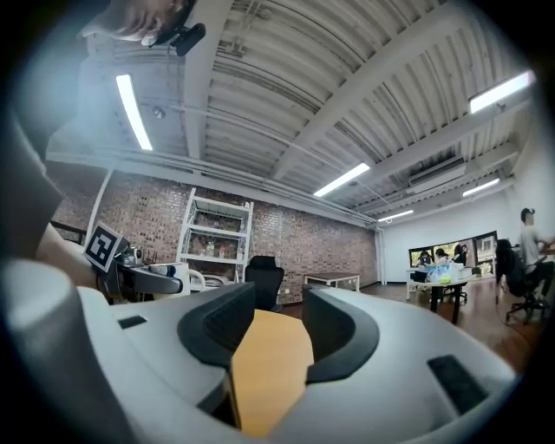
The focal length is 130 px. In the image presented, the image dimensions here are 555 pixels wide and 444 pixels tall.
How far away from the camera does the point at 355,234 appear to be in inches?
175.31

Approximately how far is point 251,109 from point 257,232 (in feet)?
7.22

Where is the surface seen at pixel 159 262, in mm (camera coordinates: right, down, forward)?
(-2068, 736, 1805)

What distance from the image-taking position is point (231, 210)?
2168 mm

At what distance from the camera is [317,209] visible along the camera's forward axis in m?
3.68

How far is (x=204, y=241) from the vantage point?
7.337 ft

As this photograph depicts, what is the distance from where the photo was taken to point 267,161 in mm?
2496

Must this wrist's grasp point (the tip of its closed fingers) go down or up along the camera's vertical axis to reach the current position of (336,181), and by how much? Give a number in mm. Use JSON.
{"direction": "up", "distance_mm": 702}

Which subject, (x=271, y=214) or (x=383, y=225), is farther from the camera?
(x=383, y=225)

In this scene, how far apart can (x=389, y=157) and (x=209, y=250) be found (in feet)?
11.56

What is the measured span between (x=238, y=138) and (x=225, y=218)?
1.51 m

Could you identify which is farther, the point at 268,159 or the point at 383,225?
the point at 383,225

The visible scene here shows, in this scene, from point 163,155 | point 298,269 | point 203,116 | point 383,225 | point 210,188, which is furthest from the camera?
point 383,225

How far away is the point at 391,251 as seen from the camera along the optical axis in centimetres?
411.7

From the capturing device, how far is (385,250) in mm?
4362

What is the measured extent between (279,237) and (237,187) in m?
1.45

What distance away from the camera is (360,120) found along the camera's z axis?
4.635ft

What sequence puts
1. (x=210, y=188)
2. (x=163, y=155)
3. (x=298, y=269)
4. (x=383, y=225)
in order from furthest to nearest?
(x=383, y=225), (x=298, y=269), (x=210, y=188), (x=163, y=155)

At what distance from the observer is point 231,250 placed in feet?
7.94

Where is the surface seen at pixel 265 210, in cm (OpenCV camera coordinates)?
(-27.2, -23.5, 299.5)

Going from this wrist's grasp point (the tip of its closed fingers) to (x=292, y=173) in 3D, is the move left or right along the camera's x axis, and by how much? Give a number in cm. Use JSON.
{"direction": "right", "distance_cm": 33.5}

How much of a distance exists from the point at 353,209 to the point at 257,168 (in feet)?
11.72

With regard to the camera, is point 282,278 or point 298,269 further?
point 298,269

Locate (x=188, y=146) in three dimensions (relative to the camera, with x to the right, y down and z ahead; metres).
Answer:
(-1.396, -1.168, 1.675)

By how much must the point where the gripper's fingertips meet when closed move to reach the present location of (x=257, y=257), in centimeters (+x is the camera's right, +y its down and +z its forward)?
(-24.9, 41.4, 148.9)

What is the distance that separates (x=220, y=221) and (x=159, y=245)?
48.81 inches

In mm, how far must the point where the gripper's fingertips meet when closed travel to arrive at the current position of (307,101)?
2001
